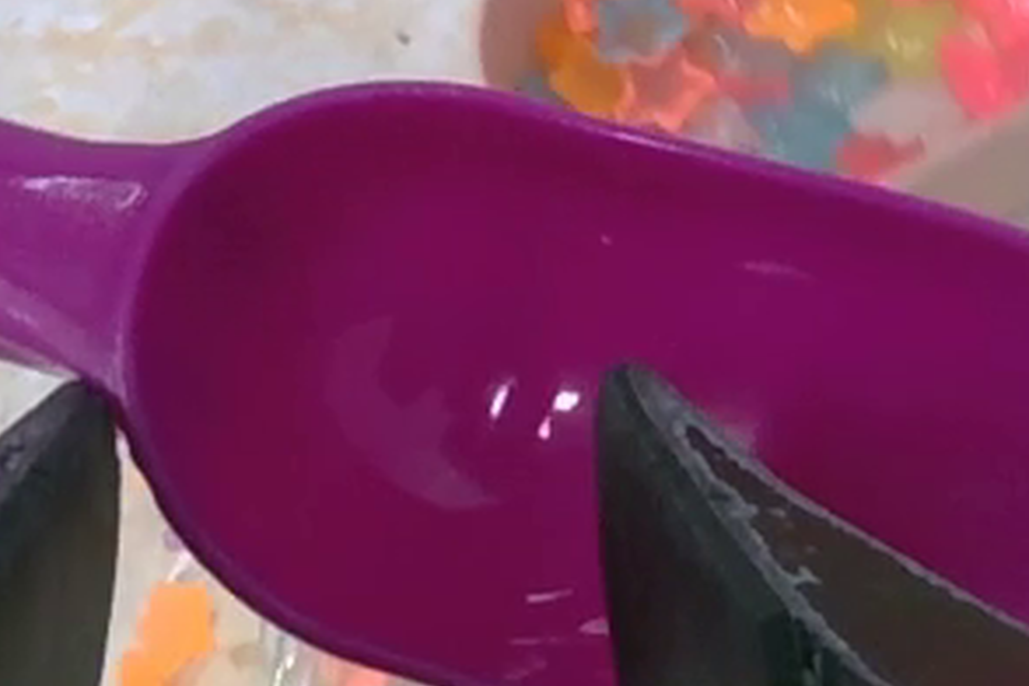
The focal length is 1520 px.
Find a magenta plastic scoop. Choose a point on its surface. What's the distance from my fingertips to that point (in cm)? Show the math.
Where the fingertips would meet: pixel (363, 395), depth ≈ 14.9 cm
Magenta plastic scoop: pixel (344, 281), depth ≈ 15.6 cm
Ahead = object depth − fingertip depth = 15.6 − 14.9 = 0.7 cm
Right of the fingertips ≈ -0.2 cm
Down from the fingertips ≈ -1.1 cm
Total distance = √(ahead² + right² + down²) = √(0.7² + (-0.2)² + (-1.1)²) = 1.3 cm
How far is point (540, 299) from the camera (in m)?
0.16
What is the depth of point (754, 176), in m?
0.16
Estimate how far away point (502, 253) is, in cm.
15.8
